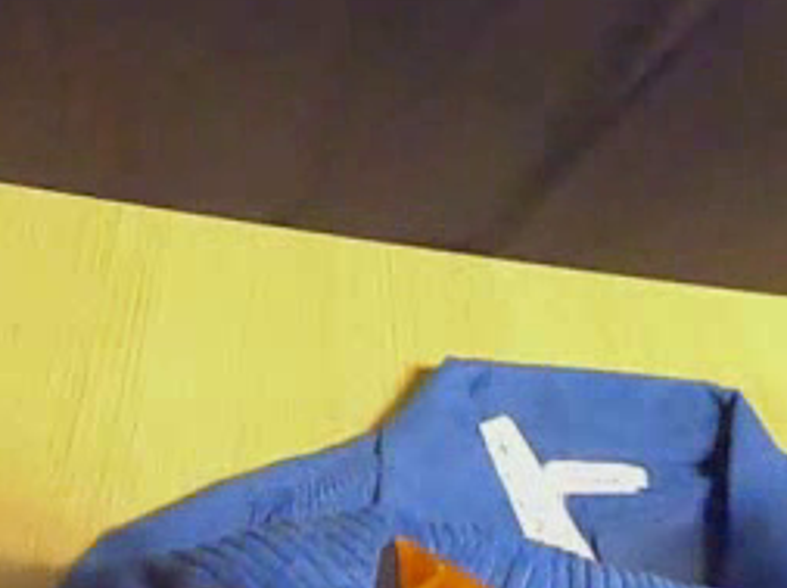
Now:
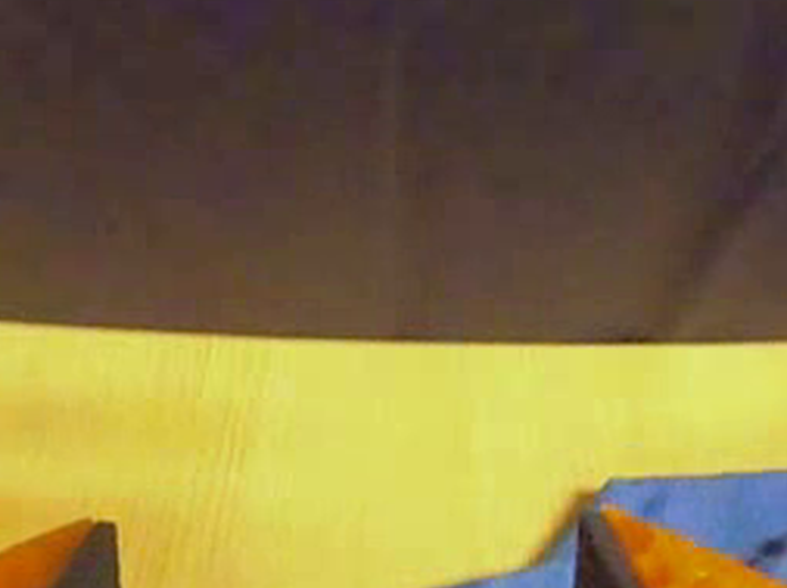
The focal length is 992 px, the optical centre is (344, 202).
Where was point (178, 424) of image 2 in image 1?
[90, 281]
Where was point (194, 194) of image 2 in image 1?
[138, 90]
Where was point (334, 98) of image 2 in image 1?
[278, 25]
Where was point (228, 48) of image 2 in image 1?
out of view
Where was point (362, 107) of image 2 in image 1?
[298, 35]
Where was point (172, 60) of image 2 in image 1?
out of view
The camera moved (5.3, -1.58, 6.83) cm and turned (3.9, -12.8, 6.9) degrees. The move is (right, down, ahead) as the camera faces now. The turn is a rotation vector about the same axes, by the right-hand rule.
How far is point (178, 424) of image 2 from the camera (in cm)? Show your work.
Match in image 1: (90, 281)
Lens distortion: too large to triangulate
Depth by eye: about 42.5 cm
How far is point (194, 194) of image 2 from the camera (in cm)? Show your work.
Match in image 1: (138, 90)
Lens distortion: too large to triangulate
Depth by eye: about 33.4 cm
